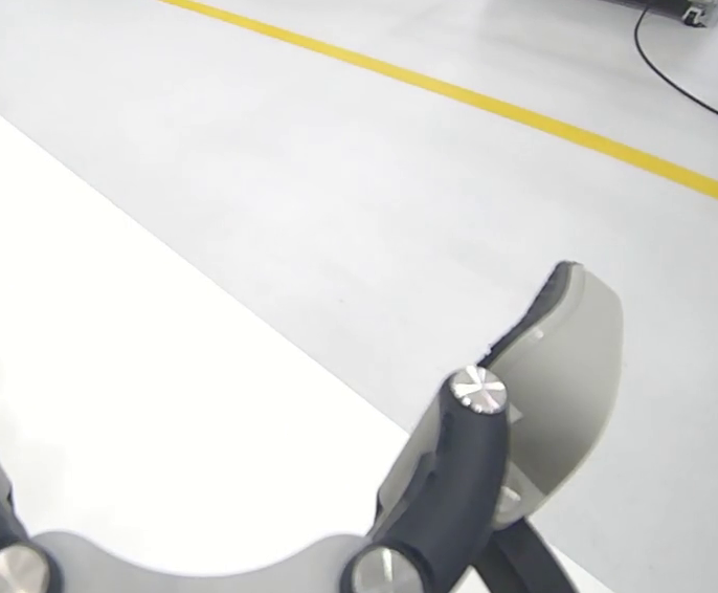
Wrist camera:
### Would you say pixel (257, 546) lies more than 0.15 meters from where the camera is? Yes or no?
yes

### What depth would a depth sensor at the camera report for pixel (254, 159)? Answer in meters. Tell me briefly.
Roughly 1.45 meters from the viewpoint.

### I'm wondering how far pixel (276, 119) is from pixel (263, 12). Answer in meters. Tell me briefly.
Estimated: 0.86 meters.

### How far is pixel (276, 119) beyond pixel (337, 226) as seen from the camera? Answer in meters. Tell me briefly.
About 0.27 meters further away.

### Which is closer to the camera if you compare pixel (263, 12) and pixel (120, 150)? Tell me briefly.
Closer: pixel (120, 150)

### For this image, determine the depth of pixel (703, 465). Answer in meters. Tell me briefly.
Roughly 1.06 meters.

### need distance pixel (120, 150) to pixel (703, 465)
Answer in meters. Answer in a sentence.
It comes to 1.56 meters.

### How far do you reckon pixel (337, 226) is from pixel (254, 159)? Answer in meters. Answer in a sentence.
It's about 0.36 meters.

